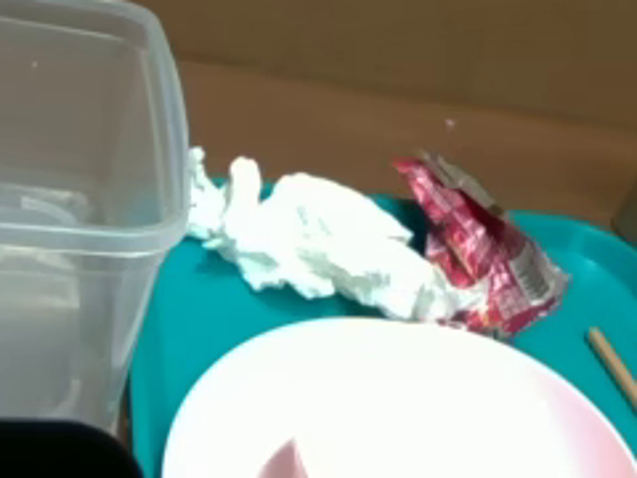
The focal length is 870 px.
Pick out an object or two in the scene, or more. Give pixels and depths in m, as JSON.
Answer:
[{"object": "plate", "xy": [232, 474], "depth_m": 0.301}]

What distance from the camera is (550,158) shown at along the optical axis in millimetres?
640

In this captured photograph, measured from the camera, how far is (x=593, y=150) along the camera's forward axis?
671mm

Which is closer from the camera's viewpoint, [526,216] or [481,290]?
[481,290]

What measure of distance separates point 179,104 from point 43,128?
0.11 metres

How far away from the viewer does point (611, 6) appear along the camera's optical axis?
0.66 m

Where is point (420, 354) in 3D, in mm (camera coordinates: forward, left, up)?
(339, -40, -45)

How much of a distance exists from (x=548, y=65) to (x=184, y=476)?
1.637 feet

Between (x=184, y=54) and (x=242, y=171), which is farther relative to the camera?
(x=184, y=54)

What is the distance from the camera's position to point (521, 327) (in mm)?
404

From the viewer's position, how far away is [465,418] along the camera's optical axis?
345mm

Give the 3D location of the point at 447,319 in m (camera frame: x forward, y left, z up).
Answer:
(0.391, -0.058, -0.036)

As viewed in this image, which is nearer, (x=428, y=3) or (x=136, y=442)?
(x=136, y=442)

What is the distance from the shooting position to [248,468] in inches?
12.10

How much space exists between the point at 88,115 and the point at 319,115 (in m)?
0.23

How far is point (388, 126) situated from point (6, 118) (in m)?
0.29

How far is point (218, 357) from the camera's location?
1.185ft

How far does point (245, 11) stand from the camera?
600 millimetres
